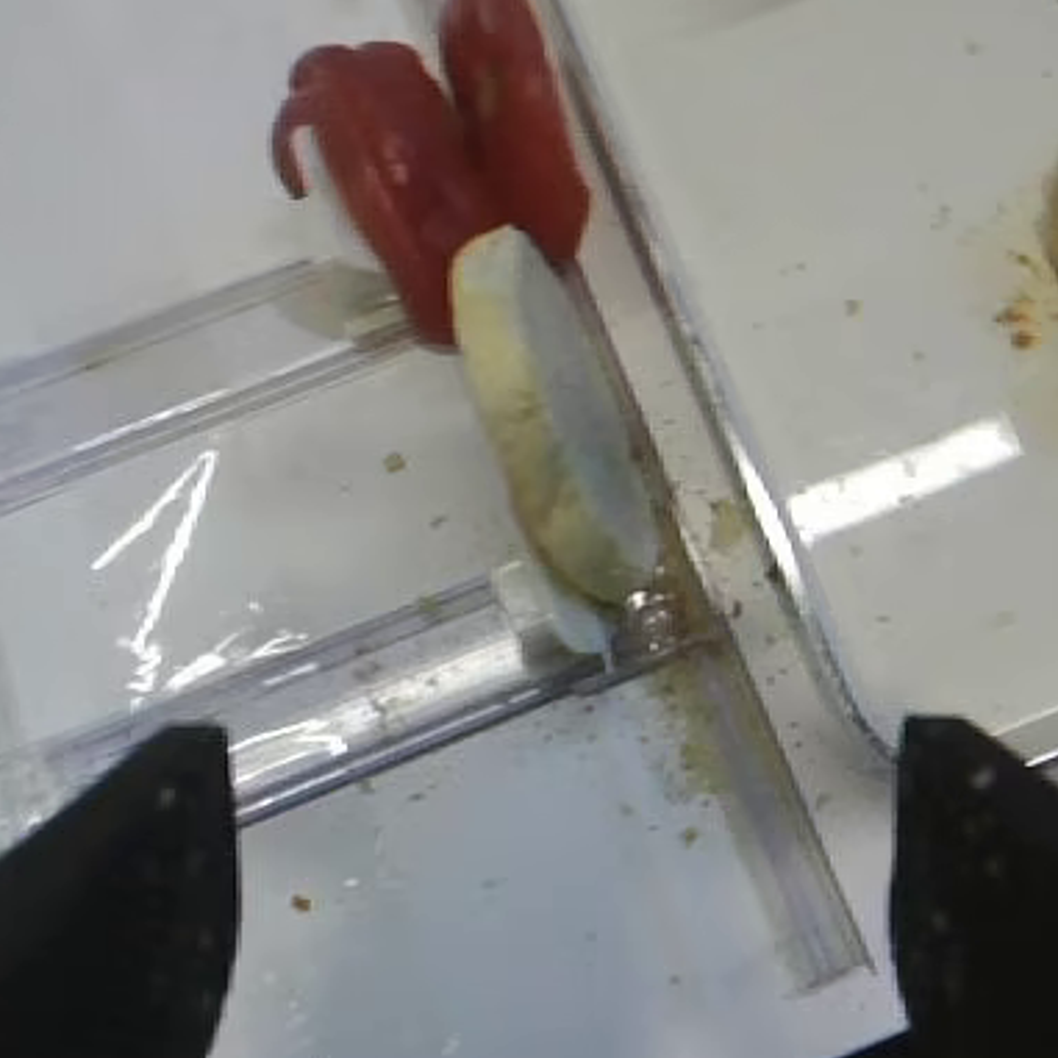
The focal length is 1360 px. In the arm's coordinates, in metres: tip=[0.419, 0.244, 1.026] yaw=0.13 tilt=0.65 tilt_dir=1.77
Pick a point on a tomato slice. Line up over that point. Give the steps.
Tomato slice: pixel (492, 51)
Where the gripper would land: (601, 862)
Error right in the image ≈ -0.021 m
Error up in the image ≈ 0.184 m
Image right, in the arm's axes = (cos(yaw), sin(yaw)) = (cos(0.13), sin(0.13)) = (0.992, 0.130)
Image up, in the arm's axes = (-sin(yaw), cos(yaw)) = (-0.130, 0.992)
Move = error right × image right + error up × image up = -0.021 × (0.992, 0.130) + 0.184 × (-0.130, 0.992) = (-0.045, 0.180) m
Goal = tip + move = (0.419, 0.244) + (-0.045, 0.180) = (0.374, 0.424) m
Length of the move = √((-0.045)² + 0.180²) = 0.186 m
Lined up before moving (within 0.02 m)? 0.186 ≥ 0.02, so no
